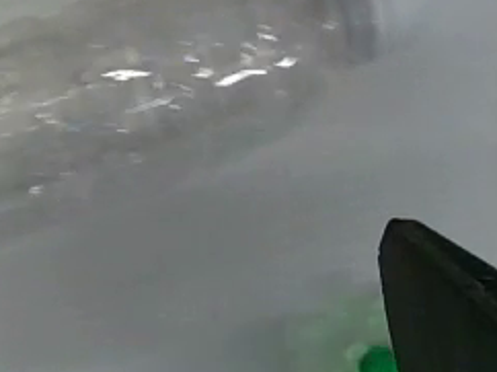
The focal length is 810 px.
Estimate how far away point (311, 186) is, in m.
0.30
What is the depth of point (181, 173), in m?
0.29
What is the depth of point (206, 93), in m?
0.29
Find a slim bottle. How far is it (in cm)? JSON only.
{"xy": [89, 101], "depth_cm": 28.2}
